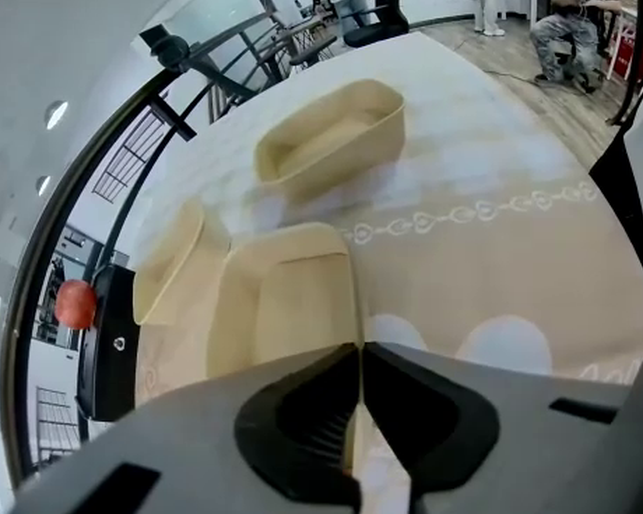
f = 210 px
Is it the spot at (305, 127) or the spot at (506, 349) that's closer to the camera? The spot at (506, 349).
Estimate the camera's range to the spot at (256, 196). About 0.269 m.
How far away from the viewer does the spot at (298, 208) sit? About 0.222 m.
Is the spot at (534, 221) at a shallower depth than the spot at (397, 140)? Yes.
The spot at (306, 207) is how far from the camera? About 0.217 m.
Kindly provide the distance between the spot at (306, 207) and the spot at (534, 221). About 0.205 m.
